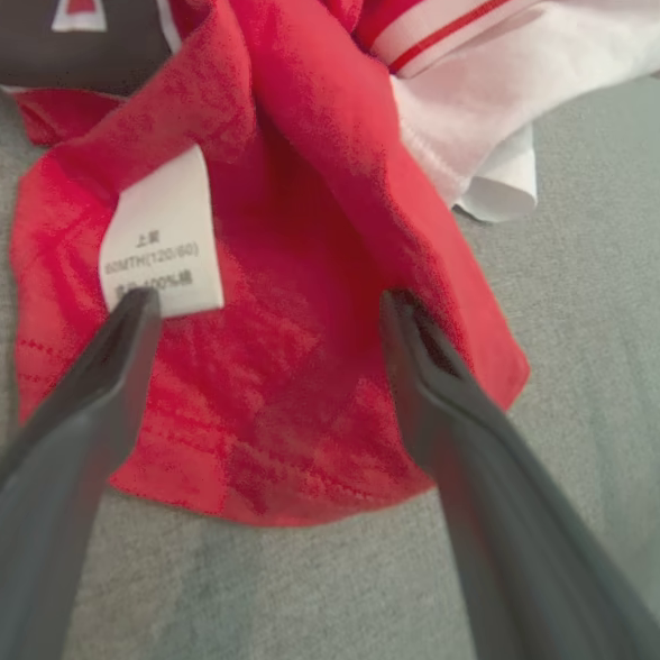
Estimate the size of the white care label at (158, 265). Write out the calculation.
Actual span ≈ 2.9 cm
Endpoints: (147, 177), (165, 318)
Span in the image = √((165 − 147)² + (318 − 177)²) = 142 px
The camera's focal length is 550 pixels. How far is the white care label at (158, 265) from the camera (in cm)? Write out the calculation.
Depth = focal length × actual span / span in the image = 550 × 2.9 / 142 = 11.2 cm
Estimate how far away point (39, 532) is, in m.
0.063
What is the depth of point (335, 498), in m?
0.119
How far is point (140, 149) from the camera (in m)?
0.107
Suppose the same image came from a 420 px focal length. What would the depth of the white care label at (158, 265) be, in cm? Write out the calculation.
Depth = focal length × actual span / span in the image = 420 × 2.9 / 142 = 8.6 cm
